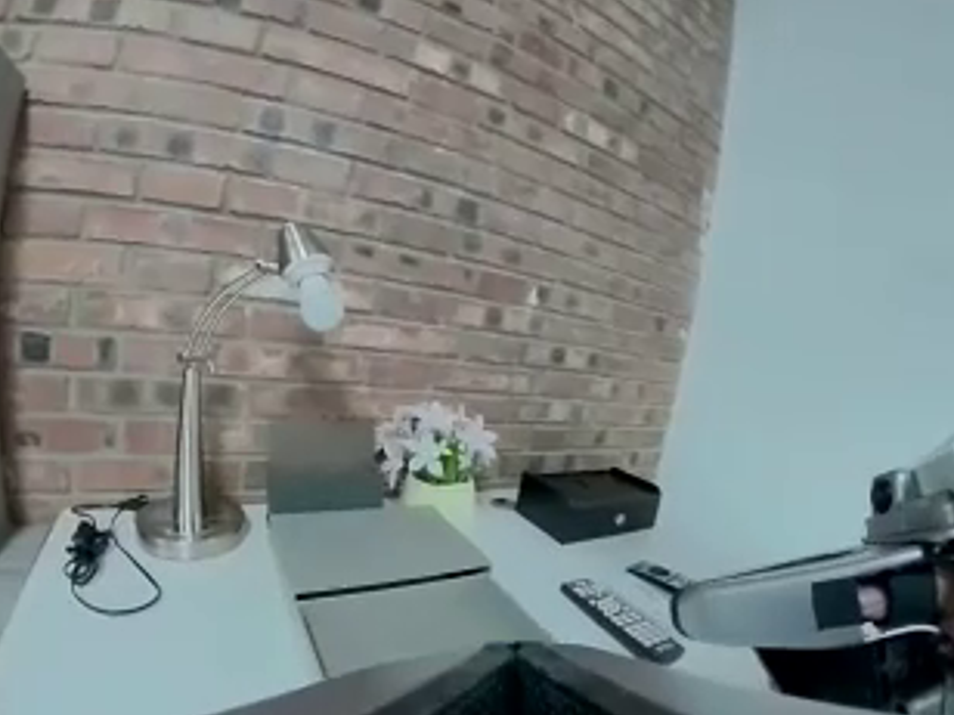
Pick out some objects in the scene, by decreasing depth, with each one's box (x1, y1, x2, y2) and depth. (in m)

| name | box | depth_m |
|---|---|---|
| black box | [517, 467, 660, 545] | 0.753 |
| white flower pot | [400, 477, 477, 532] | 0.742 |
| silver desk lamp | [136, 223, 344, 560] | 0.541 |
| black remote control | [561, 579, 685, 665] | 0.512 |
| black cable | [62, 495, 164, 616] | 0.444 |

